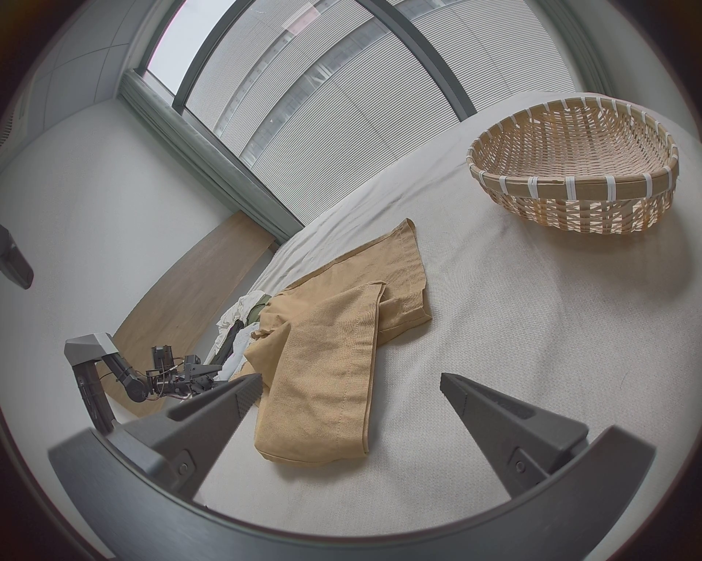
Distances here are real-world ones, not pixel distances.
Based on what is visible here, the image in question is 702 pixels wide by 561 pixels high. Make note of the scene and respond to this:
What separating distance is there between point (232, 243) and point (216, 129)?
0.977 meters

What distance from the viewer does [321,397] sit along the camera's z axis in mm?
149

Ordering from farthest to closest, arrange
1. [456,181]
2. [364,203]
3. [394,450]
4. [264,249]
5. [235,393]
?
[264,249] > [364,203] > [456,181] > [394,450] > [235,393]

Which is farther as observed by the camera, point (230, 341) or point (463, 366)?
point (230, 341)

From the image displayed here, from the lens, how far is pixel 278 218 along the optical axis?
4.512ft

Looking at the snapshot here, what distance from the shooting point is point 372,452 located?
12.8 cm

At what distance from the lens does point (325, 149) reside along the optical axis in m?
1.093

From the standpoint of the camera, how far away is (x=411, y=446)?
0.370 ft

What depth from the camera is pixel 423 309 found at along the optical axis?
0.580ft

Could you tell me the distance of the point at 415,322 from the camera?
0.608ft

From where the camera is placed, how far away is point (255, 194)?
1235mm

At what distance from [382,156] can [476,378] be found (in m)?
1.282

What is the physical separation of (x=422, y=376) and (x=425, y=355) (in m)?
0.020

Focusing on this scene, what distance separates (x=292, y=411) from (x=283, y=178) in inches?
59.71

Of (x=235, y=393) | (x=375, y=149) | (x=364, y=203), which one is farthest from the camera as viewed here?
(x=375, y=149)

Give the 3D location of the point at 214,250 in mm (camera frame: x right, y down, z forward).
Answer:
(-912, -211, 1097)

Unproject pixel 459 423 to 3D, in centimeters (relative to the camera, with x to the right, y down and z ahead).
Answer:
(7.7, 10.1, 10.3)

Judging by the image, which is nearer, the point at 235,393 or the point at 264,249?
the point at 235,393

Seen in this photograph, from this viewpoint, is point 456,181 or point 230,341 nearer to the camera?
point 456,181

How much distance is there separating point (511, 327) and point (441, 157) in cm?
59.0

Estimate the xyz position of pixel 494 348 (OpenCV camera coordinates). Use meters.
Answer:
(0.113, 0.052, 0.121)

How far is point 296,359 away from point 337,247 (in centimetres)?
39.4

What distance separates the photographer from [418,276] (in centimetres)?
23.8
